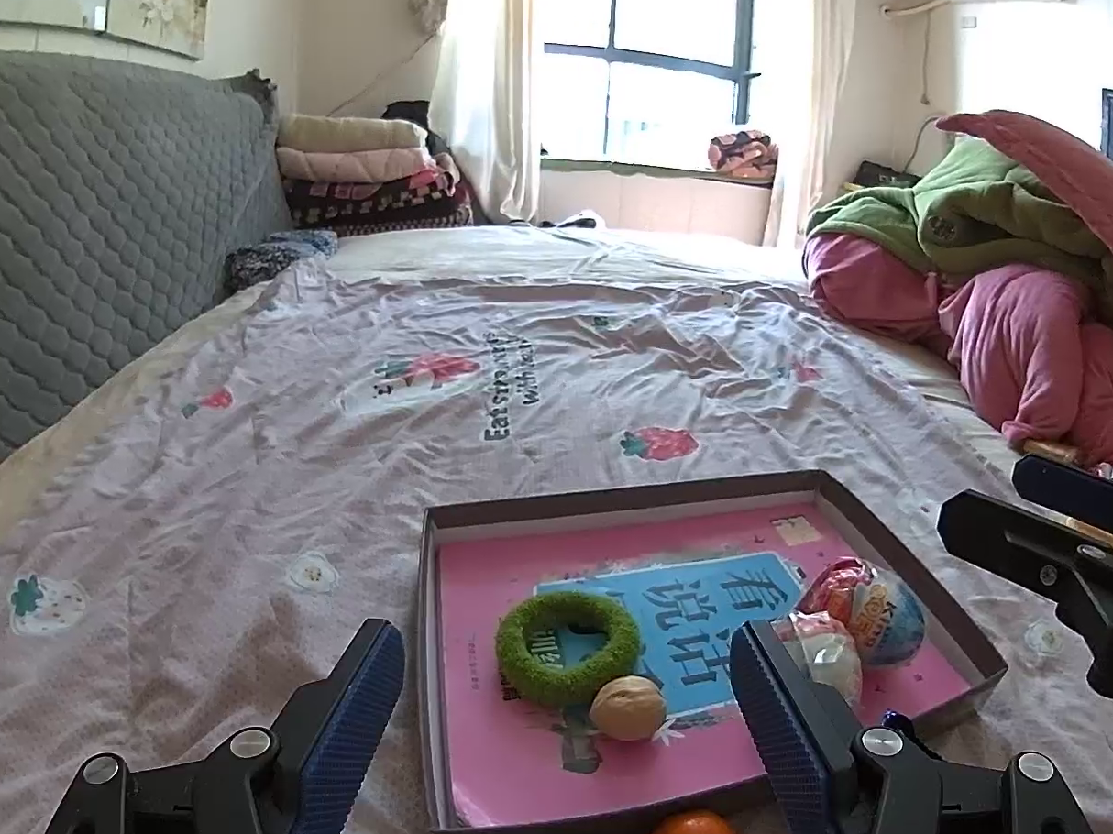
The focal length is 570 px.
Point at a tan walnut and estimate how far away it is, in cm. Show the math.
Location: (625, 707)
Edges: (590, 707), (665, 707)
Size in the image = 665 - 590 = 75 px
Real size ≈ 3.4 cm
Distance from the camera = focal length * real size / size in the image = 570 * 3.4 / 75 = 25.8 cm
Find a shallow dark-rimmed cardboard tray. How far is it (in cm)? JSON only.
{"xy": [753, 546], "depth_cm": 38.3}
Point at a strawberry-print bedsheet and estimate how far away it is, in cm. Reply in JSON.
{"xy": [307, 420], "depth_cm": 49.4}
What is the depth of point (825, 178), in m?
2.61
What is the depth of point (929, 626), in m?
0.30
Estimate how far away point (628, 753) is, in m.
0.24
